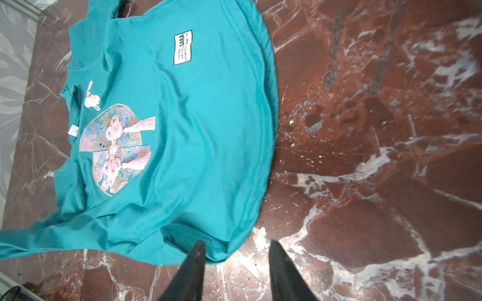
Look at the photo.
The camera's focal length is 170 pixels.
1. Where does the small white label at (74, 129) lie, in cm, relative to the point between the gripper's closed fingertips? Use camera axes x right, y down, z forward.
(-34.3, -9.4, 26.5)
